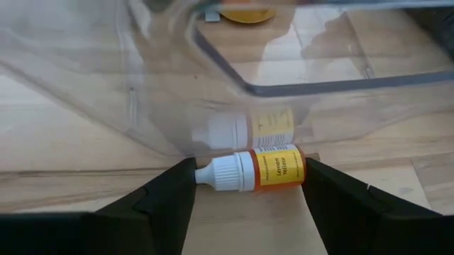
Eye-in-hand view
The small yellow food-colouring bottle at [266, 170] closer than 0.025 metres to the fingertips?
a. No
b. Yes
b
